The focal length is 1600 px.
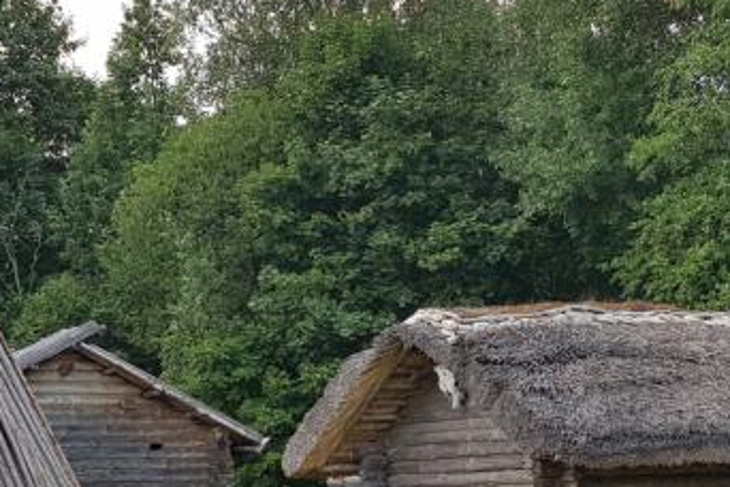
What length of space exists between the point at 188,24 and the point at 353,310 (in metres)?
9.03

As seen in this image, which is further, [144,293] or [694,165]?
[144,293]

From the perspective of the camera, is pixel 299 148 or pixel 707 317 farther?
pixel 299 148

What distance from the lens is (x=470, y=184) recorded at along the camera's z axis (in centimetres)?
3468

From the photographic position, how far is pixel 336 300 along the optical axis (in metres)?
34.3

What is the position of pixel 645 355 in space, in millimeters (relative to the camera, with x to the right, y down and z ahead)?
(2975, 1192, 17099)

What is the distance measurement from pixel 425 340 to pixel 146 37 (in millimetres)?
34904

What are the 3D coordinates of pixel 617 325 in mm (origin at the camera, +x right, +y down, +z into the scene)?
(2814, 918, 17958)

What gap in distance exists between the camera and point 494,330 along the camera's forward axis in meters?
17.4

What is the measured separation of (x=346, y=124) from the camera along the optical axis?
35.2 metres

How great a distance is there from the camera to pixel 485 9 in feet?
123

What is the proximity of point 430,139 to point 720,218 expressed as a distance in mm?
8300

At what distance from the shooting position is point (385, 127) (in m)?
34.5

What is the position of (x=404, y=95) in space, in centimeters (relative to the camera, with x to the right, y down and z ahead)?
(83, -313, 3434)

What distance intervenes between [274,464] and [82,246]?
11989mm

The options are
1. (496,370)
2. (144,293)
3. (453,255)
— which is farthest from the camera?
(144,293)

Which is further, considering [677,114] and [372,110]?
[372,110]

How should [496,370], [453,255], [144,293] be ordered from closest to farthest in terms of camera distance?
[496,370], [453,255], [144,293]

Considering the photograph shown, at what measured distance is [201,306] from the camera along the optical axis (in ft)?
118

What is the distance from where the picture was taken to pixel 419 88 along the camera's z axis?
116ft

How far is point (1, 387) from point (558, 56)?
1552 cm

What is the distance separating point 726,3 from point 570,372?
12.2m

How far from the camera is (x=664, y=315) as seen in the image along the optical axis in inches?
738
